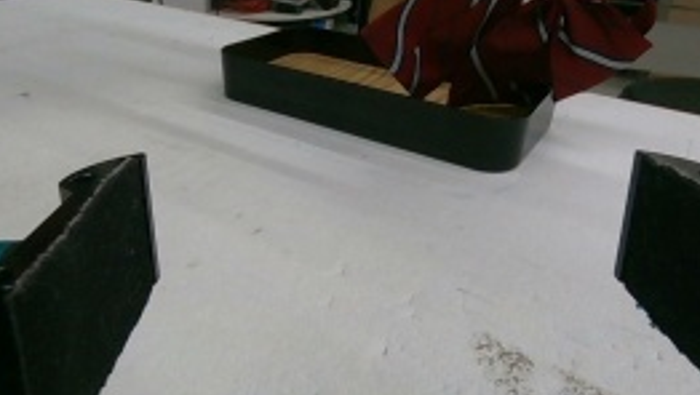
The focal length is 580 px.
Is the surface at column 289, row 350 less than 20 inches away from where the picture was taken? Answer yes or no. yes
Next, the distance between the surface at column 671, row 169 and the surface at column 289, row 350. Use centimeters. 12.8 centimeters
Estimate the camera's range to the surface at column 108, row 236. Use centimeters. 8.3 centimeters
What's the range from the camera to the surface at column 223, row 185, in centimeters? 27.2 centimeters
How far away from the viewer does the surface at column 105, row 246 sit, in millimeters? 82 millimeters
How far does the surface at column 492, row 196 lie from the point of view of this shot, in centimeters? 27.6 centimeters
